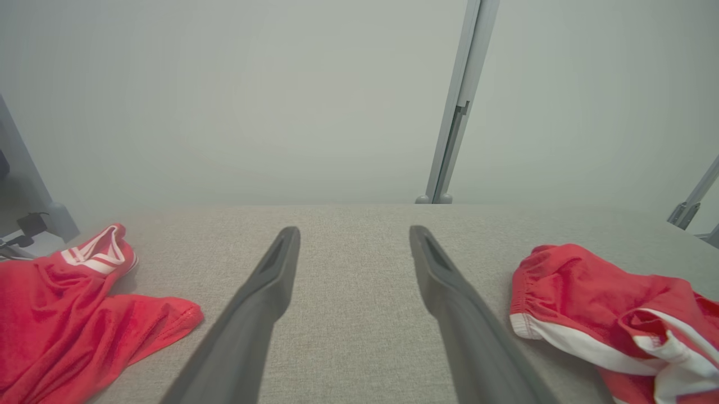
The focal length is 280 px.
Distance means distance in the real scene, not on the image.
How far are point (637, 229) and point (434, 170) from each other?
17.41 inches

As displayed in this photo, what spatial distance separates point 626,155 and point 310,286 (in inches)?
41.83

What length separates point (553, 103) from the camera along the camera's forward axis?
28.10 inches

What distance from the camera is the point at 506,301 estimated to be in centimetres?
29.3

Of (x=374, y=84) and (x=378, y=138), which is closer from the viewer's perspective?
(x=374, y=84)

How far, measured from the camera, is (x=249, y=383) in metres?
0.061

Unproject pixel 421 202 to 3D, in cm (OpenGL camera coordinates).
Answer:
(18.2, 3.8, -82.2)

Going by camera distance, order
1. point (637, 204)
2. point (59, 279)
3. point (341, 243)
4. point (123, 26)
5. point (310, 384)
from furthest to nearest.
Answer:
point (637, 204) > point (123, 26) > point (341, 243) > point (59, 279) > point (310, 384)

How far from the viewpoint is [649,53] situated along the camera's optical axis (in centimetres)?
66.7

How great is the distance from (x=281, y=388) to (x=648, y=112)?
113.5 centimetres

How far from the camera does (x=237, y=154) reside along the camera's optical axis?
65.9cm

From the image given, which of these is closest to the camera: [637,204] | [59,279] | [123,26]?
[59,279]

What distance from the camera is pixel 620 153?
0.819 meters

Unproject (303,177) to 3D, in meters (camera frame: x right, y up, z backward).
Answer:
(-0.149, 0.098, -0.719)

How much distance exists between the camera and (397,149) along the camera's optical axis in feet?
2.359

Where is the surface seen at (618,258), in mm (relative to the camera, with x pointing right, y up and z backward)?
(367, -62, -379)

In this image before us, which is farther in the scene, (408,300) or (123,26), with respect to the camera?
(123,26)

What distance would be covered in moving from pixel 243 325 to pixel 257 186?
695 mm

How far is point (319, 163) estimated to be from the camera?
704mm

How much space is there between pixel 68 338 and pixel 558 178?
42.30 inches

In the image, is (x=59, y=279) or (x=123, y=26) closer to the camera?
(x=59, y=279)

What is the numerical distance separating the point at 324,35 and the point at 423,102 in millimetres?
267

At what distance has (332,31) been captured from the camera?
558 millimetres
